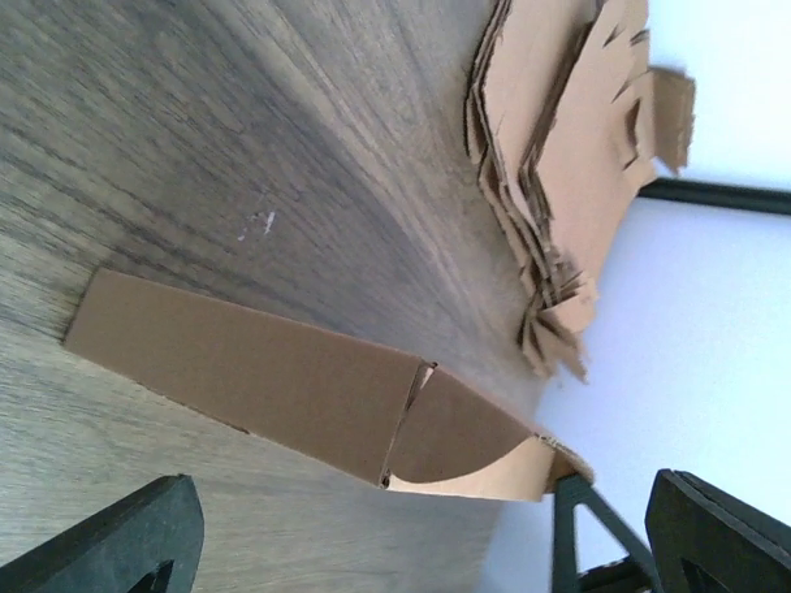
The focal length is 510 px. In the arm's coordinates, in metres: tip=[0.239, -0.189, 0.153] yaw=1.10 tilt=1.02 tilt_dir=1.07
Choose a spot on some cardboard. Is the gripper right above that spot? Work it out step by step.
Cardboard: pixel (362, 406)
Going straight down, the gripper lands at: (38, 323)
Offset right in the image ≈ 0.017 m
Offset up in the image ≈ 0.002 m
Image right, in the arm's axes = (cos(yaw), sin(yaw)) = (cos(1.10), sin(1.10)) = (0.454, 0.891)
Image up, in the arm's axes = (-sin(yaw), cos(yaw)) = (-0.891, 0.454)
Move = offset right * image right + offset up * image up = 0.017 * (0.454, 0.891) + 0.002 * (-0.891, 0.454) = (0.006, 0.016) m
New position = tip + move = (0.239, -0.189) + (0.006, 0.016) = (0.245, -0.173) m
Length of the move = sqrt(0.006^2 + 0.016^2) = 0.017 m
Lined up (within 0.02 m)? 0.017 < 0.02, so yes
